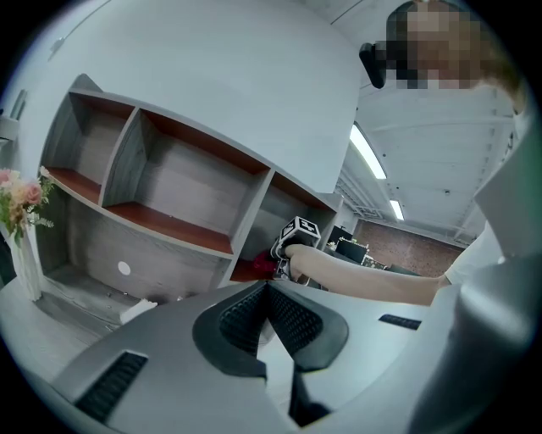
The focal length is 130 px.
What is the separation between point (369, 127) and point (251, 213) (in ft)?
7.562

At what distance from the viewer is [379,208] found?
356.6cm

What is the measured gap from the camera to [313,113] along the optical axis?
0.420m

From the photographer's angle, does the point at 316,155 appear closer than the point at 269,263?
No

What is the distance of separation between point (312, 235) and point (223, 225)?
9.95 inches

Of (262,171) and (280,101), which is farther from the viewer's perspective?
(280,101)

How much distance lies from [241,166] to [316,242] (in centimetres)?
27.9

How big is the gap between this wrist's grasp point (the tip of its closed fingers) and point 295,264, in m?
0.172

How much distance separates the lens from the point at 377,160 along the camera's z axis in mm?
1409

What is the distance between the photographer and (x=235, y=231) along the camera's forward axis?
1.050 feet

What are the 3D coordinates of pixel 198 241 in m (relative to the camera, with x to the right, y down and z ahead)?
(-0.155, 0.052, 0.252)

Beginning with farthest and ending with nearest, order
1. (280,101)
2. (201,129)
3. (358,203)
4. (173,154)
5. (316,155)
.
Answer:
(358,203) → (316,155) → (280,101) → (173,154) → (201,129)

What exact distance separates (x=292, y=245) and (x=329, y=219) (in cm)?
17.8

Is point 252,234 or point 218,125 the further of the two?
point 252,234

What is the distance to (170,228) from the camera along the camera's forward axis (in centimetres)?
23.9

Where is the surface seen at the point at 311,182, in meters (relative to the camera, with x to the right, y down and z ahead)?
(0.157, -0.134, 0.472)

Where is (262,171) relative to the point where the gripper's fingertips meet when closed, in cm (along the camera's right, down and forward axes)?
(-2.9, -16.6, 19.5)

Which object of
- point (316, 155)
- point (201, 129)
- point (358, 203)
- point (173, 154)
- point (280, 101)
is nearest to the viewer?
point (201, 129)

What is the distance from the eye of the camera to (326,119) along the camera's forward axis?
0.451 meters

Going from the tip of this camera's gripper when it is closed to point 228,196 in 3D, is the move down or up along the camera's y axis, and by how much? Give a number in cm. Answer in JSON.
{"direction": "up", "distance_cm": 11.5}

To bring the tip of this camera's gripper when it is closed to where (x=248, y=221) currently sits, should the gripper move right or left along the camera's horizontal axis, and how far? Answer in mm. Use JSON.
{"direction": "left", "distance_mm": 55}

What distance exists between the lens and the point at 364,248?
193.0cm

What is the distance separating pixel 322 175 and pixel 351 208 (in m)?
5.069

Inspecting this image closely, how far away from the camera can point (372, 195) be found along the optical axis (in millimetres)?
3150

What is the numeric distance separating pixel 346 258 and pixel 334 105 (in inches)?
93.18

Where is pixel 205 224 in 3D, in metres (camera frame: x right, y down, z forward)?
(-0.189, 0.021, 0.347)

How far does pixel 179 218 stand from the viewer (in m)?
0.314
